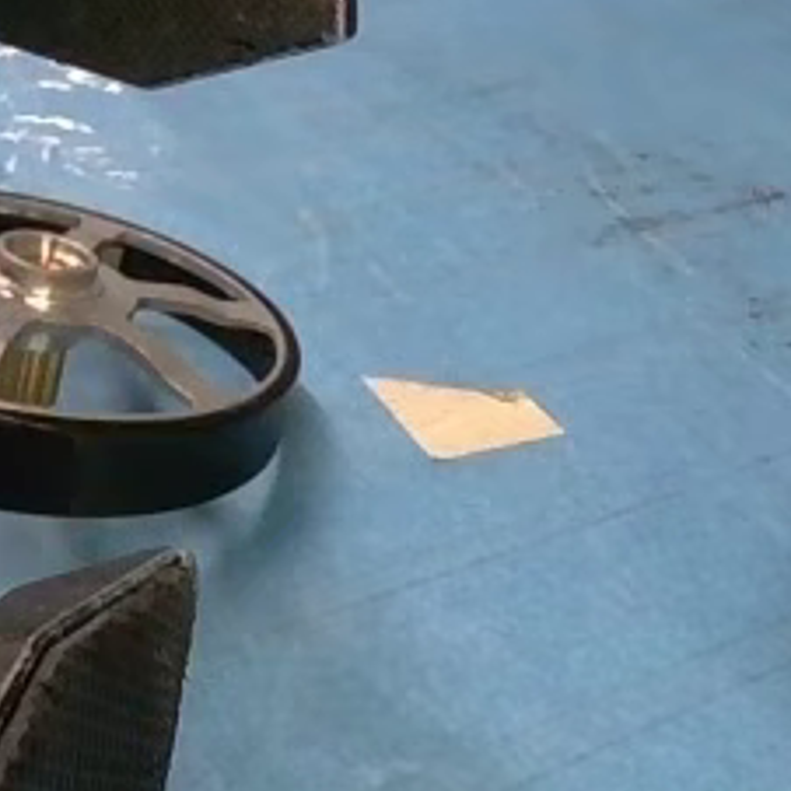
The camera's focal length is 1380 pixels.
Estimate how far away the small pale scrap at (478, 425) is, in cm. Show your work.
Actual size: about 2.9 cm
Endpoints: (393, 417), (560, 433)
Size in pixels = sqrt((560 - 393)^2 + (433 - 417)^2) = 168 px
Distance = focal length * actual size / size in pixels = 1380 * 2.9 / 168 = 23.8 cm
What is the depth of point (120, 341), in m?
0.214
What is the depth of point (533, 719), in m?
0.180
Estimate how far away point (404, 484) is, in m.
0.218
